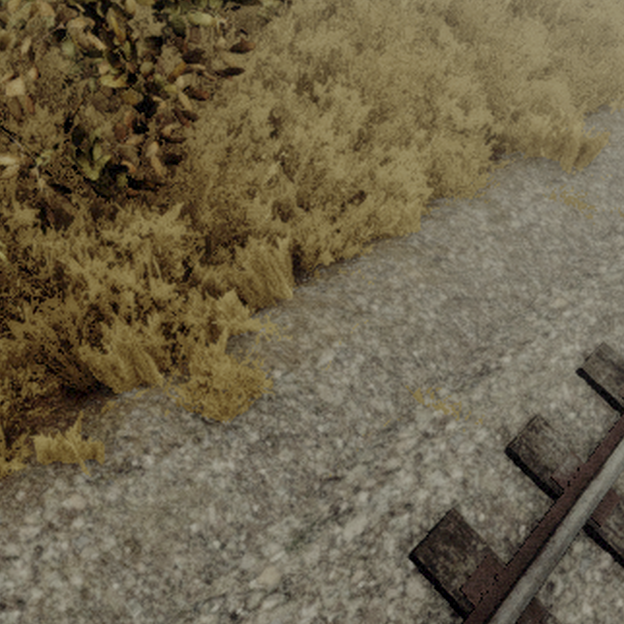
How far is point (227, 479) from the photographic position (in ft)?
10.6

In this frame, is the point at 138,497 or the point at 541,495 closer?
the point at 138,497

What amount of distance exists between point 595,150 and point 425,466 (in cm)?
416

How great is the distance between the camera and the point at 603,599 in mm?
3506

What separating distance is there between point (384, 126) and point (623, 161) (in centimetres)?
266

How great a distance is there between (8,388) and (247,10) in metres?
4.25

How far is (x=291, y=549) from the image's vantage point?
3058mm

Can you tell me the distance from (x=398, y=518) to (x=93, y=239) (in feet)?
8.57

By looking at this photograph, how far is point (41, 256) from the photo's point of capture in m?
4.01

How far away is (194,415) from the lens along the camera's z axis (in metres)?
3.42

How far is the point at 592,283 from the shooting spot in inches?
211

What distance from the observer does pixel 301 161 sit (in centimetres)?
552

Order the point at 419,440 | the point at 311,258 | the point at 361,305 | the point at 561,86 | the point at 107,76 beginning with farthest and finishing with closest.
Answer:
1. the point at 561,86
2. the point at 311,258
3. the point at 361,305
4. the point at 419,440
5. the point at 107,76

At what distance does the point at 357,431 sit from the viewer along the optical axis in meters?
3.75

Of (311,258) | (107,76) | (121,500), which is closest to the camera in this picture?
(121,500)

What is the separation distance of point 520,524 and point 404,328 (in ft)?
4.84

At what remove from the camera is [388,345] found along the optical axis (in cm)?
427

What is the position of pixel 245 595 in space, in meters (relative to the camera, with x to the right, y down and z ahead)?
(-0.33, 1.38, 2.82)

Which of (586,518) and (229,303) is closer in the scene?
(586,518)

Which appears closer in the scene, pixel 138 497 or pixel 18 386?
pixel 138 497

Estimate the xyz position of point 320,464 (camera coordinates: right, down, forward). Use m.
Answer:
(0.04, 0.89, 3.51)

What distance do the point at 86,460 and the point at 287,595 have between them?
124 cm

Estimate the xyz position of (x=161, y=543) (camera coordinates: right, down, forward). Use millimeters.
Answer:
(-747, 1153, 2883)
